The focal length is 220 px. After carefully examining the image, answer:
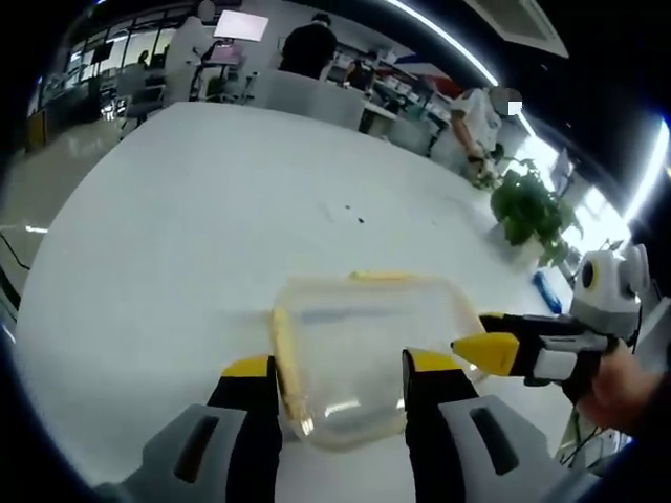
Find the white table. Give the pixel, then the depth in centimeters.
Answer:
(210, 231), 21.9 centimeters

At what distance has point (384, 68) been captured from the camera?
11.077ft

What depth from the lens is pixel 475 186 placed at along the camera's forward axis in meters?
1.148

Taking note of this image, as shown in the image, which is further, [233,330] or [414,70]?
[414,70]

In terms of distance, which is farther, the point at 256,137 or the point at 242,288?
the point at 256,137

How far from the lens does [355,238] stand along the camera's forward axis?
0.310 m

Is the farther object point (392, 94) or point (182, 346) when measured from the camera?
point (392, 94)

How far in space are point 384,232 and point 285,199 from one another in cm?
16.1

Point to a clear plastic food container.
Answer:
(362, 341)

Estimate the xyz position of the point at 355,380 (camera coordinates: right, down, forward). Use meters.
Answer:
(0.012, 0.109, 0.163)

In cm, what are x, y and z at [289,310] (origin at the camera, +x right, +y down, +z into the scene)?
(-4.5, 5.1, 18.3)

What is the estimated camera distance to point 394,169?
0.624 meters

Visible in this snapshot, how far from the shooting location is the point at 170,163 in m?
0.266

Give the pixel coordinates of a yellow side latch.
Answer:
(283, 362)

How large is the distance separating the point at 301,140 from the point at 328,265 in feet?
1.308

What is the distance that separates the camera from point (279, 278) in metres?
0.217

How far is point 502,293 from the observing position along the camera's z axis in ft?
1.260

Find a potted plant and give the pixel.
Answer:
[533,215]

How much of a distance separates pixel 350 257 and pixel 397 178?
0.383m

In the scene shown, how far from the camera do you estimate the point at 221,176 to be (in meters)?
0.292

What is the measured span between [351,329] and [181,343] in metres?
0.150
